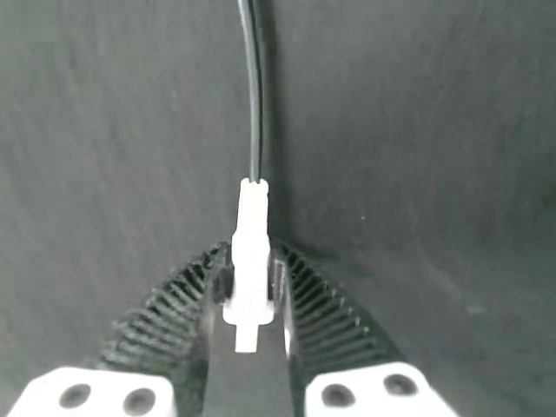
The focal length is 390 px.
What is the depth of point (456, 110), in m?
0.099
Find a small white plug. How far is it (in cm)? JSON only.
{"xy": [248, 310], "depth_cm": 11.8}
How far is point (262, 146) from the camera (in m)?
0.106
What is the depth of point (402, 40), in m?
0.094
